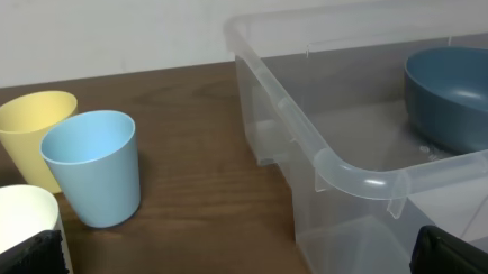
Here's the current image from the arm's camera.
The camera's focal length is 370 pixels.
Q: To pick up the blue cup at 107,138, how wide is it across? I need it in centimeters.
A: Probably around 6.5 centimeters.
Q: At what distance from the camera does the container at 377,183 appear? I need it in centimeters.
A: I'd say 16.5 centimeters.
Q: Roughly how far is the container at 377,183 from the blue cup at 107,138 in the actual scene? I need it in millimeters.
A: Around 246 millimeters.
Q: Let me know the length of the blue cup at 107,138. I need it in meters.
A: 0.100 meters end to end.
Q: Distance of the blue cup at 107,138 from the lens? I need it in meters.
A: It's 0.333 meters away.
